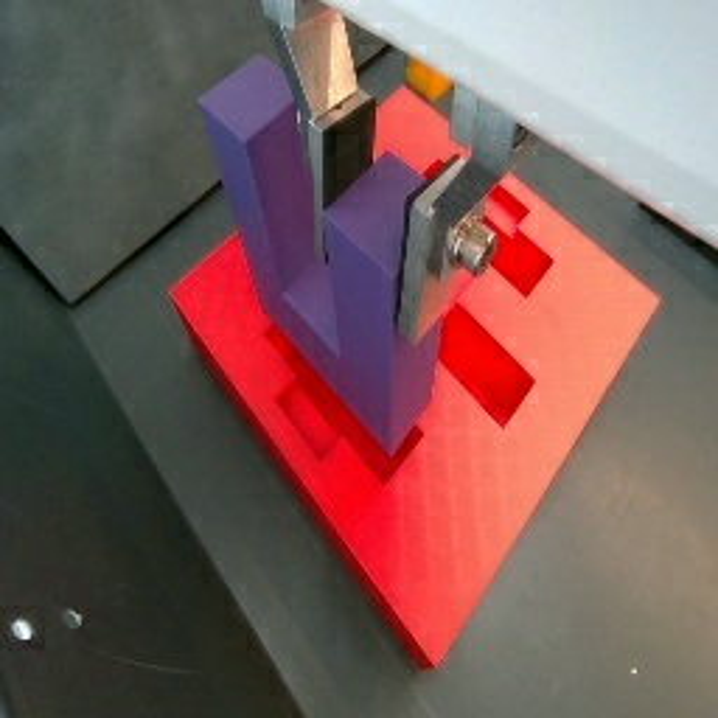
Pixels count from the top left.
ok so pixel 500,124 and pixel 166,483, which one is further away from the camera in this shot pixel 166,483
From the camera, how far is pixel 96,40? 33.1 centimeters
Checking: how far is pixel 646,601 from my camera right now? 26.5 centimeters
So how far away from us is pixel 68,405 in this picture? 25.8 centimeters
Is pixel 340,295 more distant from the camera than 10 centimeters? yes
Please tell me the depth of pixel 416,565 as seen from the camera. 22.3 centimeters
